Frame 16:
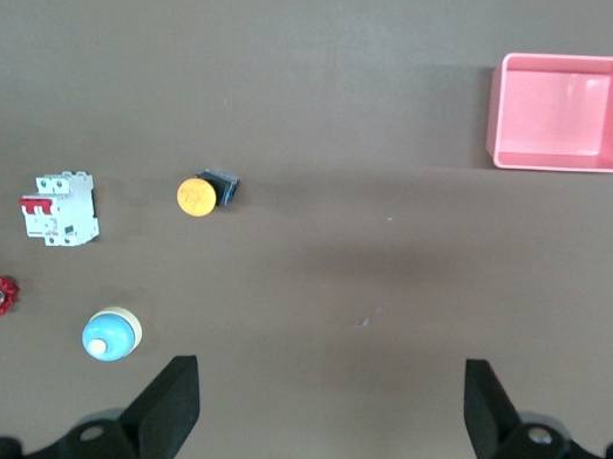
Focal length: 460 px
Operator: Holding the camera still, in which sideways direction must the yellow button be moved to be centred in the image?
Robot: right
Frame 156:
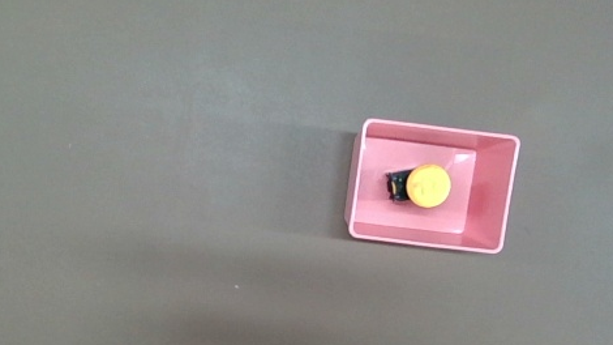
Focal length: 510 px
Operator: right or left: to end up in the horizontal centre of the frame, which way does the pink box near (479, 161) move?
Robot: left
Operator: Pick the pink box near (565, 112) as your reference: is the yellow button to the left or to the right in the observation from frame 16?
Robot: left
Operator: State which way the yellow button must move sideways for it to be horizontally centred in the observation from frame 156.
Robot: left
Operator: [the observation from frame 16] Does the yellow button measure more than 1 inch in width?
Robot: Yep.
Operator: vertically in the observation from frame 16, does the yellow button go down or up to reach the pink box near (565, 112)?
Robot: up
